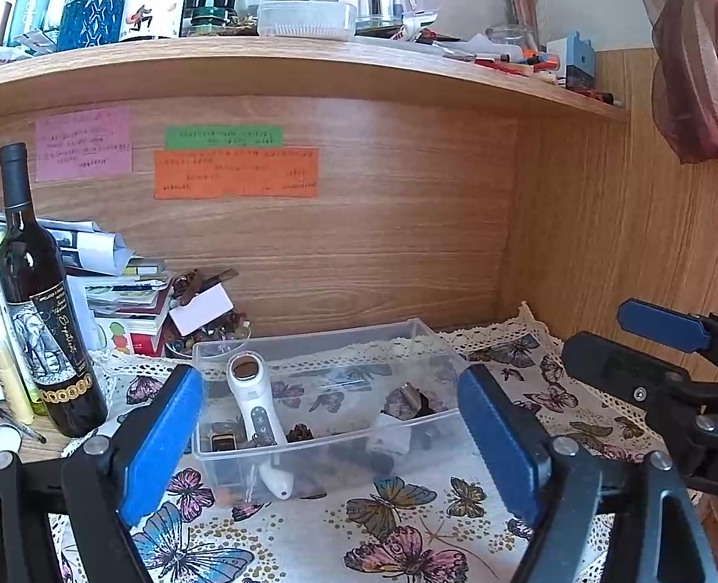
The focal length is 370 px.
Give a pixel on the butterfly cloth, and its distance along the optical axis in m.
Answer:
[332,562], 0.217 m

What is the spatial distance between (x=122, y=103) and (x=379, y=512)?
50.6cm

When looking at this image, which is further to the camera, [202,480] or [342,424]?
[342,424]

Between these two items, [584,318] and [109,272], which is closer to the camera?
[109,272]

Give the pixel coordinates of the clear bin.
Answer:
(332, 356)

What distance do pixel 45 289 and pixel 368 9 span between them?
45.3 cm

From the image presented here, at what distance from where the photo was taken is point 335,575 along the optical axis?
0.21 metres

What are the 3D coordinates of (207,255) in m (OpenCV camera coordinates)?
(-0.194, -0.045, 0.447)

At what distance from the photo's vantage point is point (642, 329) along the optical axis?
6.35 inches

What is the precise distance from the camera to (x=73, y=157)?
0.34 meters

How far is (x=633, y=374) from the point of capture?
4.01 inches

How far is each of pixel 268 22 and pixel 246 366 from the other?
0.29 meters

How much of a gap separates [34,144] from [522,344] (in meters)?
0.73

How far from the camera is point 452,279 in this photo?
0.57 metres

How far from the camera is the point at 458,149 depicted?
49.4 cm

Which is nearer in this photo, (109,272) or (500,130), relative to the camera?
(109,272)

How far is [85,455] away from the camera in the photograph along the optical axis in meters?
0.06

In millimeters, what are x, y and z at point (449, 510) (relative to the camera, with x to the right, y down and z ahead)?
(79, 185, 268)

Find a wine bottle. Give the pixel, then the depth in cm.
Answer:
(41,303), 22.9 cm

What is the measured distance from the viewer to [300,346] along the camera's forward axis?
40.9 centimetres
